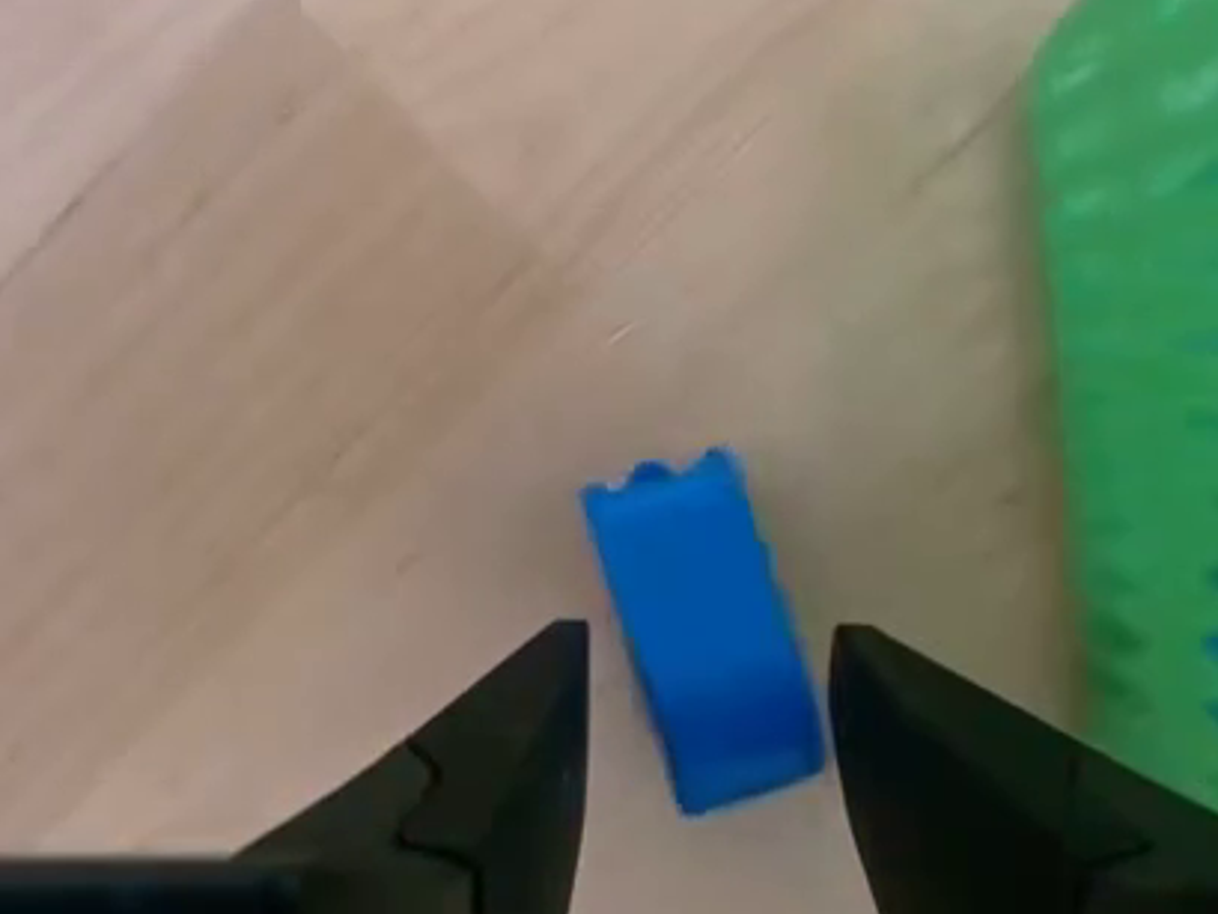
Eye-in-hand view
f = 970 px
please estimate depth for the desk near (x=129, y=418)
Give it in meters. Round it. ~0.11 meters
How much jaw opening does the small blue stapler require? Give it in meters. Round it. ~0.02 meters
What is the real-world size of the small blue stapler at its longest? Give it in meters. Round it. ~0.04 meters
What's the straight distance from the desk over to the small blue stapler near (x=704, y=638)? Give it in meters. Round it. ~0.07 meters
